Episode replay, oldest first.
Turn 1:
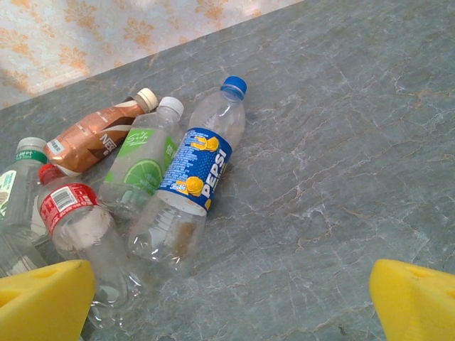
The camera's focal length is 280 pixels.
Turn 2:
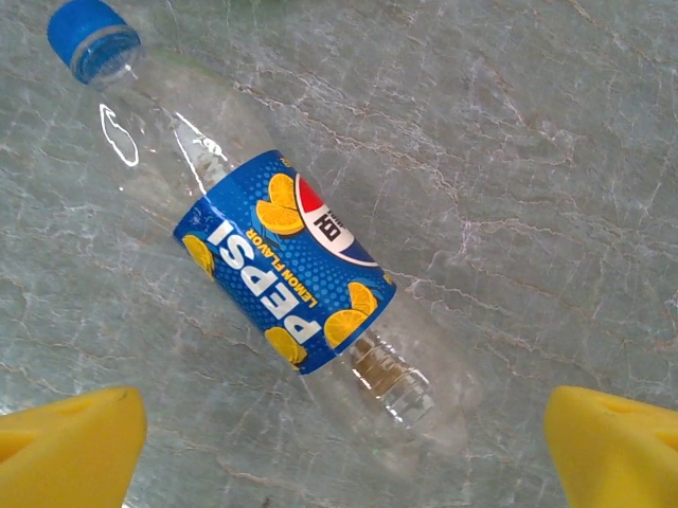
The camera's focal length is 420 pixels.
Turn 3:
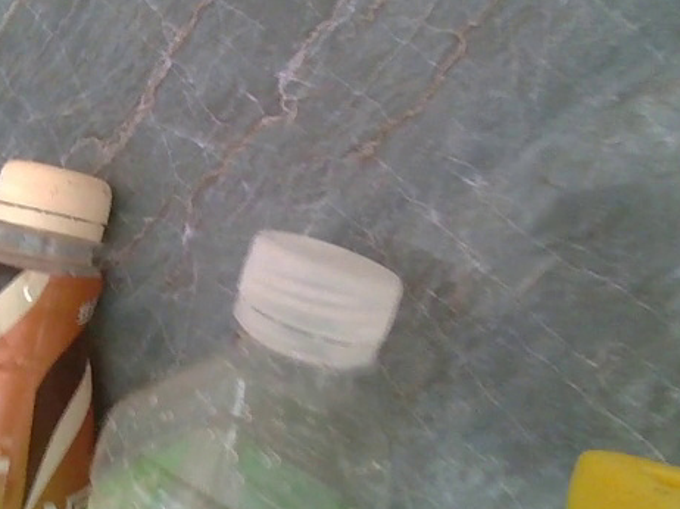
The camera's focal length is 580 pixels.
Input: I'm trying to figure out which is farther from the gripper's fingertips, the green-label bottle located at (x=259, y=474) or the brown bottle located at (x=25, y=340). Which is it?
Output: brown bottle
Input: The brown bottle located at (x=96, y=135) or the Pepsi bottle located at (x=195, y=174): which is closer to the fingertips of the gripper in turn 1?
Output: Pepsi bottle
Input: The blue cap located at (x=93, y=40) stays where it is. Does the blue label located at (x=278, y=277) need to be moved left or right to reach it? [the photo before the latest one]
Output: left
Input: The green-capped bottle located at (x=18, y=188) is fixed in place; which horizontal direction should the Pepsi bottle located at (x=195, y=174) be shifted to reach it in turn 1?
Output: left
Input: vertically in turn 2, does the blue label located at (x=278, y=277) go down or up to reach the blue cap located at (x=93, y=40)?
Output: up
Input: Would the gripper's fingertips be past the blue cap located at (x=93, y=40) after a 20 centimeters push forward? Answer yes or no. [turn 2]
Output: yes
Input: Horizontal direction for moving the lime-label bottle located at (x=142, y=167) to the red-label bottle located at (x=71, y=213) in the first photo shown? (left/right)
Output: left
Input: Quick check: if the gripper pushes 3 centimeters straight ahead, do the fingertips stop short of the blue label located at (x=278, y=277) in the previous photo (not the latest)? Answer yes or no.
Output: yes
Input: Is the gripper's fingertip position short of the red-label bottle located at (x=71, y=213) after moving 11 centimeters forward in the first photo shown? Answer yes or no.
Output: yes
